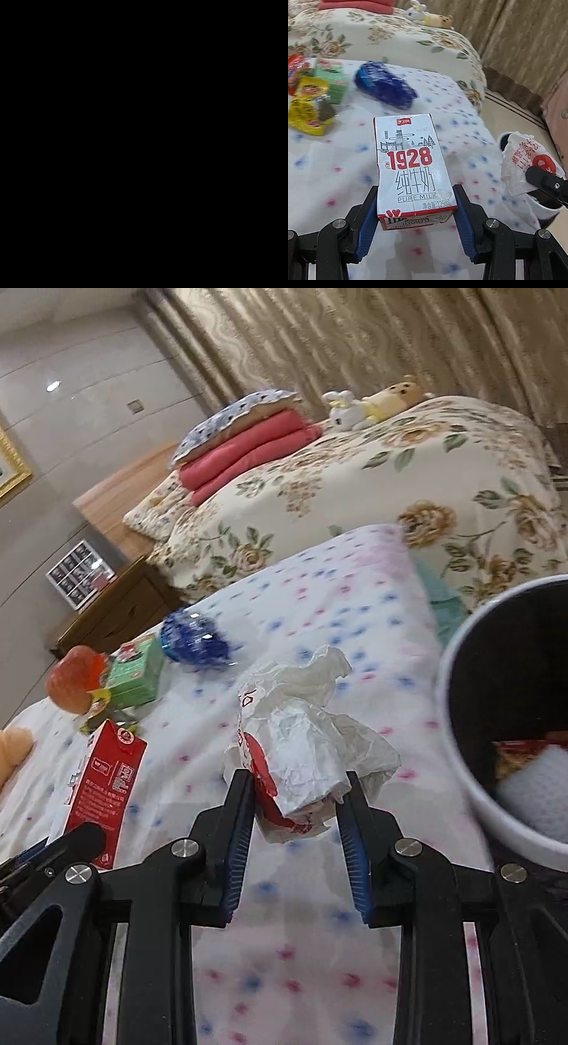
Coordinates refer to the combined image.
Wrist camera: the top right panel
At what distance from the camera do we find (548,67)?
64.29 inches

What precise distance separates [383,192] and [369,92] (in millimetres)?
202

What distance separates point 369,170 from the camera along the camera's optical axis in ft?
0.56

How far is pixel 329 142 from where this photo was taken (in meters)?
0.18

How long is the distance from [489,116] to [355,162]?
1439 millimetres

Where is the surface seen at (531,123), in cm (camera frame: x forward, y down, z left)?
(175.3, -17.9, -112.9)

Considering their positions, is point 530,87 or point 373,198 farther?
point 530,87

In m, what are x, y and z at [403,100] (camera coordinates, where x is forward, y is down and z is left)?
(0.244, -0.054, 0.033)

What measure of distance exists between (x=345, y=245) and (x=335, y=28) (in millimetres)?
1138

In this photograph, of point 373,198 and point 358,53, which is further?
point 358,53

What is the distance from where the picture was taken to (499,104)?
177.1 cm

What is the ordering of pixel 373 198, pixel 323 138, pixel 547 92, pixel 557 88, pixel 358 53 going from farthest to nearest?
1. pixel 547 92
2. pixel 557 88
3. pixel 358 53
4. pixel 323 138
5. pixel 373 198

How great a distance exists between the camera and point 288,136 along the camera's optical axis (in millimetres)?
163

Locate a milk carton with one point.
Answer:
[411, 167]

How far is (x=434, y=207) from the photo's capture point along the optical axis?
9.6 centimetres

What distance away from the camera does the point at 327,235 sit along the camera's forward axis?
0.209 feet

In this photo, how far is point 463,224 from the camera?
0.09 meters

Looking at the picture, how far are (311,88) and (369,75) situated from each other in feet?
0.30
